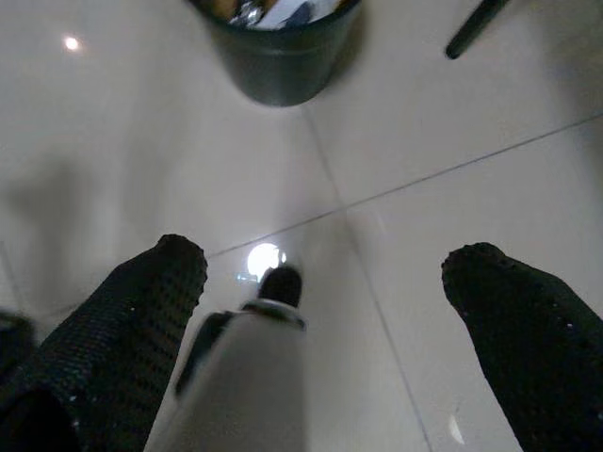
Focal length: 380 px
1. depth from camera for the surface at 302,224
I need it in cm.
62.9 centimeters
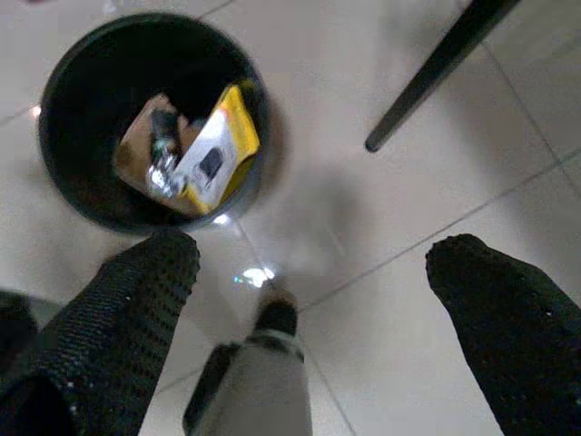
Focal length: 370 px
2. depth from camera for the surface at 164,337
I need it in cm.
8.3 centimeters
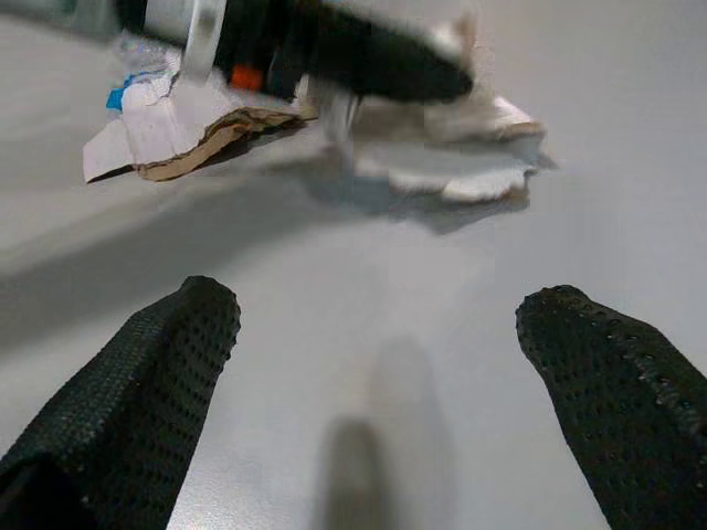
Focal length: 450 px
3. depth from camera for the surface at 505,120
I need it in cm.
24.7 centimeters
